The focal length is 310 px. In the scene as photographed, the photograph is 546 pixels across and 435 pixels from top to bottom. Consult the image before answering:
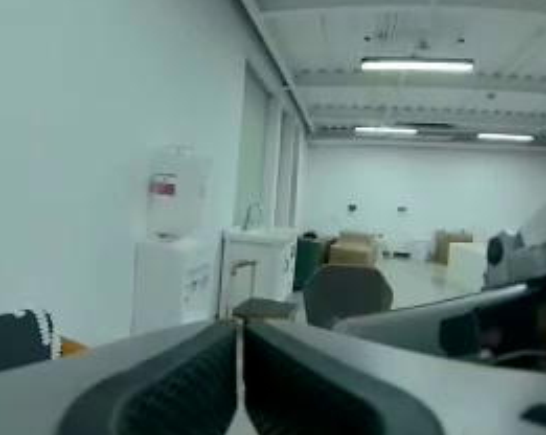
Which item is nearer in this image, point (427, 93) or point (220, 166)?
point (220, 166)

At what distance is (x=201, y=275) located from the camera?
163.5 cm

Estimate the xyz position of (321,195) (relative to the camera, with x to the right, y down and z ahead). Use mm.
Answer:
(889, -394, 5826)

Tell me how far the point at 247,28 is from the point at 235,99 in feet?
3.095

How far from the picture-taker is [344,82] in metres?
4.429

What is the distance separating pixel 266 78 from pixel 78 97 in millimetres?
3219

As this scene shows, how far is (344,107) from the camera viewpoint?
5.285 metres

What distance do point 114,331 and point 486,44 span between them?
4.699m

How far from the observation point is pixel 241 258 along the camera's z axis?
2831 millimetres

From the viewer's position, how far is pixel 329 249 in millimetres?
5170

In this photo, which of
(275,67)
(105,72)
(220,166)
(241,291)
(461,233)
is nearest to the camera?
(105,72)

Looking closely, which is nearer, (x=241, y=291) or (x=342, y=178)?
(x=241, y=291)

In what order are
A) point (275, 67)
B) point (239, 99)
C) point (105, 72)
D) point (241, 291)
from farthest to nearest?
point (275, 67)
point (239, 99)
point (241, 291)
point (105, 72)

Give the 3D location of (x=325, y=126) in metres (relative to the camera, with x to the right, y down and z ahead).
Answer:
(0.962, -1.613, 5.497)

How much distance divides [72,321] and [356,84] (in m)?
4.552

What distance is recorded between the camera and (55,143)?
38.08 inches

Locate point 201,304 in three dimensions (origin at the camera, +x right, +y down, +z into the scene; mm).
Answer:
(-373, 473, 1667)

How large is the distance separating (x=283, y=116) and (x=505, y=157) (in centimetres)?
423.5

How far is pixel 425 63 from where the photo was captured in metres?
3.120

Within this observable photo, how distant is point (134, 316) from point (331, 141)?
500.7 cm

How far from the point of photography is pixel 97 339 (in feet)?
4.195

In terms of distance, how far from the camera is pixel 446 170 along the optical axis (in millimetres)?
5425

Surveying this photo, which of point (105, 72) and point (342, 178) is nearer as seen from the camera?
point (105, 72)
